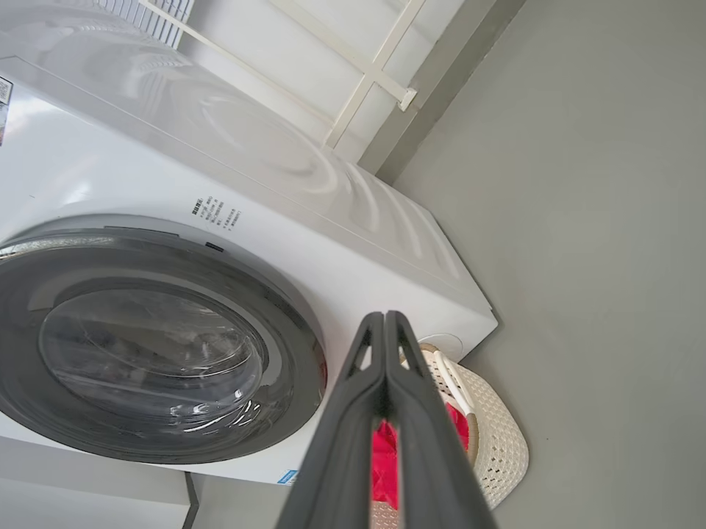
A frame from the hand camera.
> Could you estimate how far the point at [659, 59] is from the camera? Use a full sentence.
The distance from the camera to the point at [659, 59] is 47.2 cm.
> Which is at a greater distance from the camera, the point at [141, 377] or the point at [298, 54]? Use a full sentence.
Ranking the point at [141, 377] and the point at [298, 54] by depth, the farther comes out as the point at [298, 54].
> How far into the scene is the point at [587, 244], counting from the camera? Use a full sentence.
In this image, the depth of the point at [587, 244] is roughly 47.4 cm.
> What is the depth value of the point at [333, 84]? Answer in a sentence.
The camera's distance to the point at [333, 84] comes out to 105.8 cm.
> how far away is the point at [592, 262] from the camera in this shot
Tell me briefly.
The depth of the point at [592, 262] is 45.8 cm.
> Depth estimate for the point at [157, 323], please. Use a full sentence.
The range from the camera to the point at [157, 323] is 51.5 cm.
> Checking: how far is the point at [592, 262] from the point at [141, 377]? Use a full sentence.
Taking depth into account, the point at [592, 262] and the point at [141, 377] are 66.5 cm apart.
